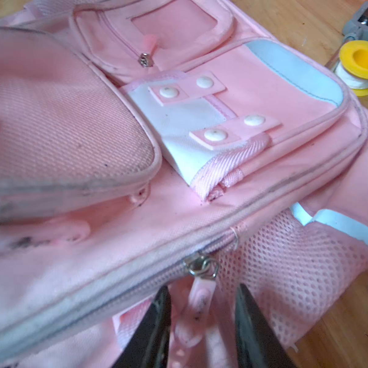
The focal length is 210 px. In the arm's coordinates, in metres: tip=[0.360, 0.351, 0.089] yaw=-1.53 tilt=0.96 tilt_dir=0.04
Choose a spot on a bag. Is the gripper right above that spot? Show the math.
Bag: pixel (233, 178)
Spot straight below the gripper: (200, 295)
Error right in the picture: about 0.018 m
Error up in the picture: about 0.050 m
Picture right, in the arm's axes = (cos(yaw), sin(yaw)) = (cos(-1.53), sin(-1.53)) = (0.041, -0.999)
Picture up, in the arm's axes = (-sin(yaw), cos(yaw)) = (0.999, 0.041)
Move = error right * picture right + error up * picture up = 0.018 * (0.041, -0.999) + 0.050 * (0.999, 0.041) = (0.051, -0.016) m
New position = tip + move = (0.360, 0.351) + (0.051, -0.016) = (0.411, 0.335) m
Length of the move = sqrt(0.051^2 + (-0.016)^2) = 0.053 m
Lined up (within 0.02 m)? 0.053 >= 0.02, so no
